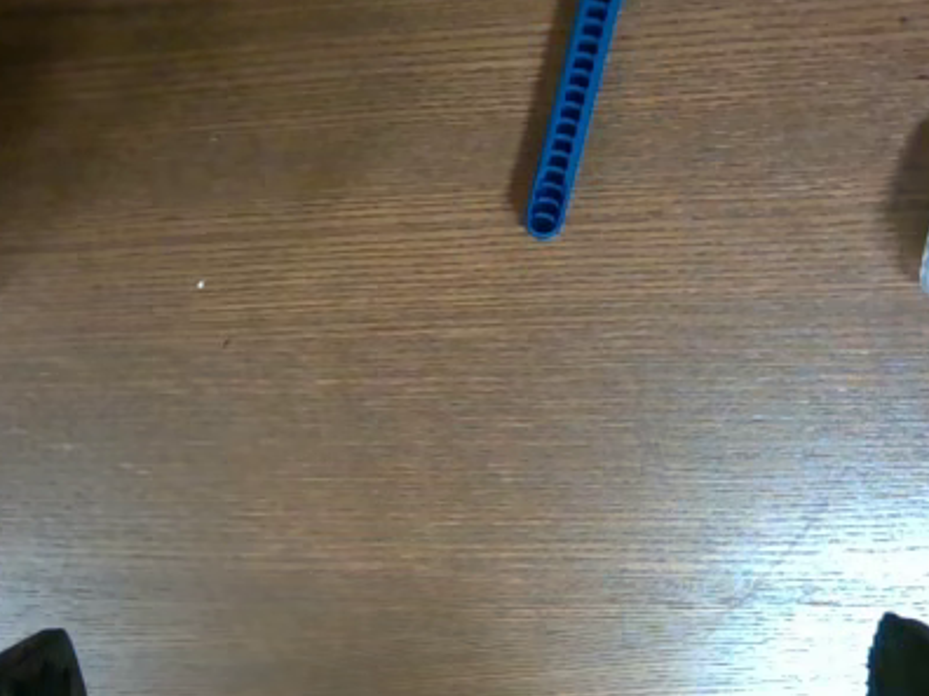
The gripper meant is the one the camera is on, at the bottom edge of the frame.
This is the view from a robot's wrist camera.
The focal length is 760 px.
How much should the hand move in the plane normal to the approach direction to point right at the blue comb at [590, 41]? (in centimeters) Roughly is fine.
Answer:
Shift 4 centimeters right and 7 centimeters up.
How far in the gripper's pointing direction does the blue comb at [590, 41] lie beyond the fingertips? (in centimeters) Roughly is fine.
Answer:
The blue comb at [590, 41]: 16 centimeters.
